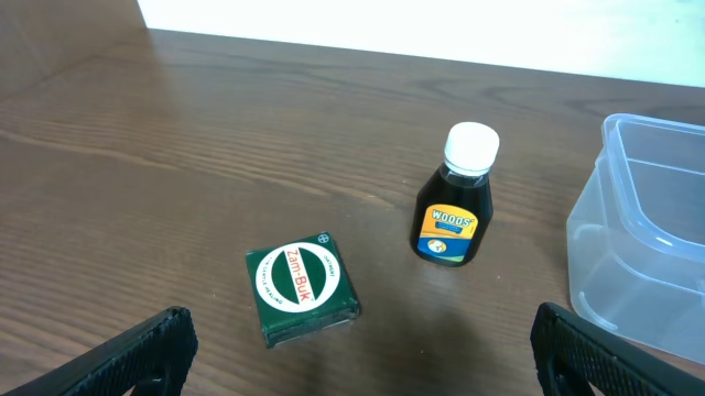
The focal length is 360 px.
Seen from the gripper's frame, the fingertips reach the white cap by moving 7.2 centimetres to the right, 1.0 centimetres up and 13.8 centimetres forward.
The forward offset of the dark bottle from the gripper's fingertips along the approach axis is 14.1 centimetres.
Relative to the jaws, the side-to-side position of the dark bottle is 6.6 centimetres to the right.
